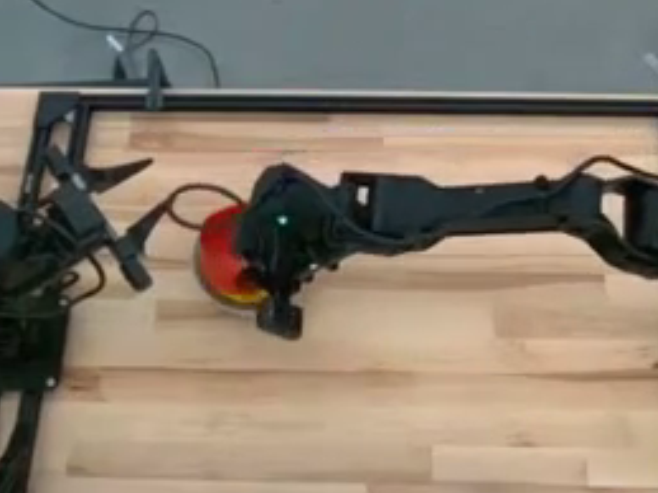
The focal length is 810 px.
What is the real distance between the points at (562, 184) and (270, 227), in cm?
31.5
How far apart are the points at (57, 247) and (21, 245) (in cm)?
5.3
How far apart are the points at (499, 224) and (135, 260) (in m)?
0.383
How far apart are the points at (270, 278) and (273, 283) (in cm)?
1.8
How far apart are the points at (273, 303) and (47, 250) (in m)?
0.241
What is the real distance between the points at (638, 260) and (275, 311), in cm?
37.4
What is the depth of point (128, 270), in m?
0.857
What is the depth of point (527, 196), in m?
0.753
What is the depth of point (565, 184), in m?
0.743
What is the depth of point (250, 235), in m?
0.860
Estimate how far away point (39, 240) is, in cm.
84.3
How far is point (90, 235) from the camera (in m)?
0.808
